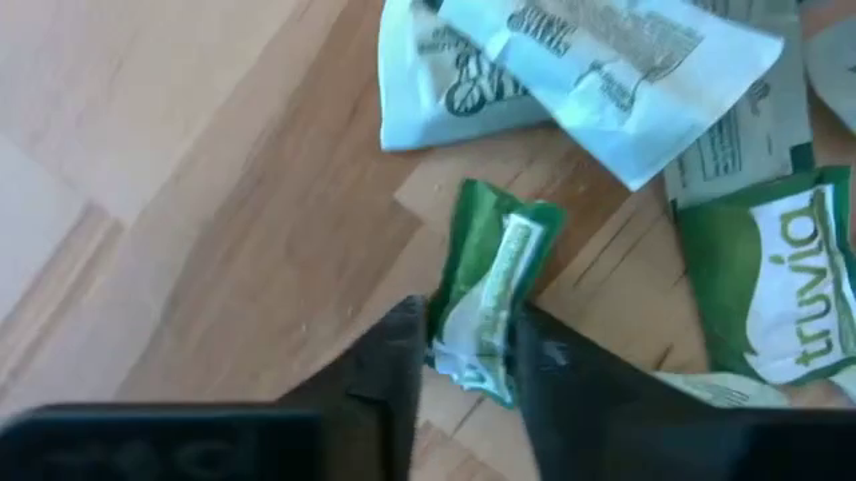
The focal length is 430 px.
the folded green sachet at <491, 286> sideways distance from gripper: Right 4 millimetres.
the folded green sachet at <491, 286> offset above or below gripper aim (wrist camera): Up 13 millimetres.
